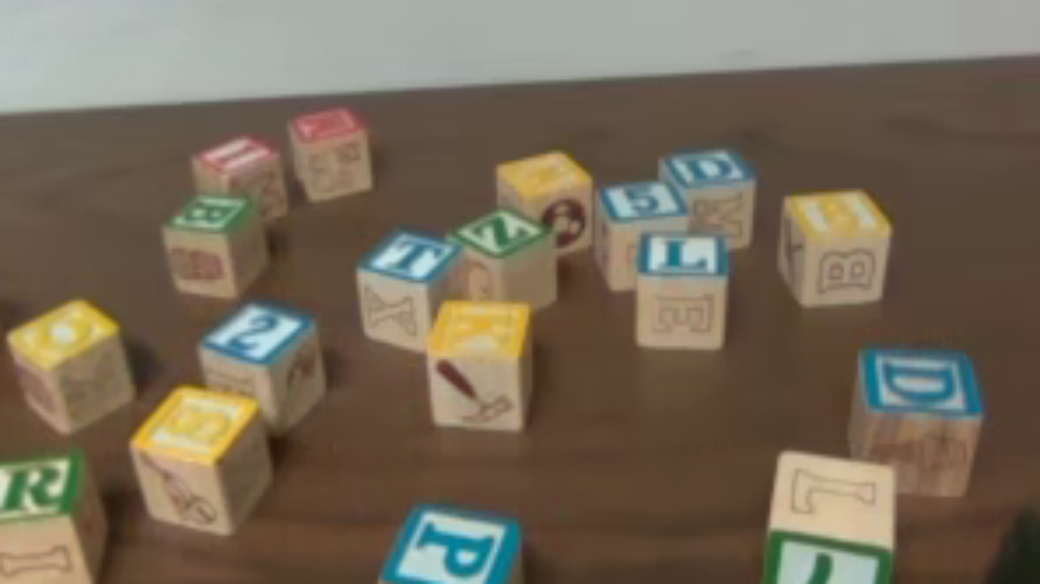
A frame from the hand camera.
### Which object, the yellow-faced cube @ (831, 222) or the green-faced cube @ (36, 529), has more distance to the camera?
yellow-faced cube

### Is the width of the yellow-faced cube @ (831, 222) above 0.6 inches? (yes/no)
Yes.

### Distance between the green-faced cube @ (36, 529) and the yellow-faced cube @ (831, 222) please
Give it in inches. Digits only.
11

